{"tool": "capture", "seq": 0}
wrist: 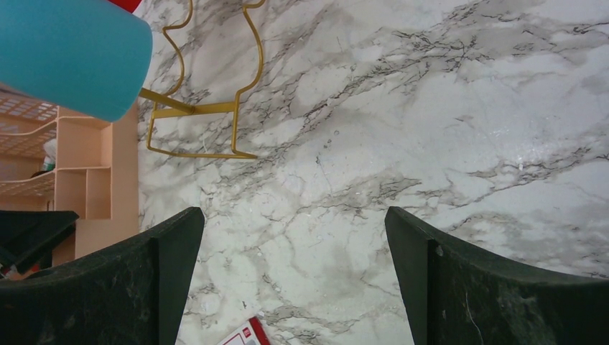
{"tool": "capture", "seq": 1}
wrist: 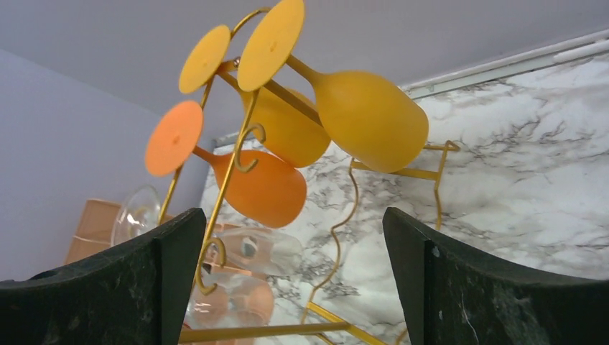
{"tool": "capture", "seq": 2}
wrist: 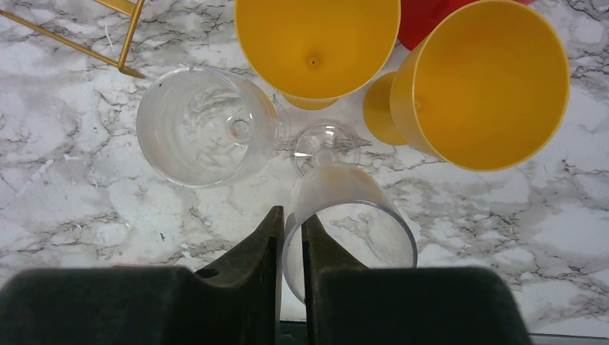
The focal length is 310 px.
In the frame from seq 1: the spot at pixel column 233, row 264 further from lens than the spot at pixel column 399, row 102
Yep.
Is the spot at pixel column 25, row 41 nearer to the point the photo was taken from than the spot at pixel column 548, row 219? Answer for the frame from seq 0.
Yep.
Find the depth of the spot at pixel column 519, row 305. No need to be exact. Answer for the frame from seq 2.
350mm.
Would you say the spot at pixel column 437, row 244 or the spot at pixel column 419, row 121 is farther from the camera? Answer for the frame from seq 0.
The spot at pixel column 419, row 121.
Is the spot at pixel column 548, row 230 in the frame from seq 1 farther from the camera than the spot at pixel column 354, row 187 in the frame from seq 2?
Yep.
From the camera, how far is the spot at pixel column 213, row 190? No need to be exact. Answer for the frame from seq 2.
333mm.
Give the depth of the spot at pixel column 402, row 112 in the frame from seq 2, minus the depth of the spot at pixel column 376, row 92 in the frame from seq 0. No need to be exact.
-136mm.
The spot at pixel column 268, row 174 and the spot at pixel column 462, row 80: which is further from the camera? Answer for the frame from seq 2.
The spot at pixel column 268, row 174.
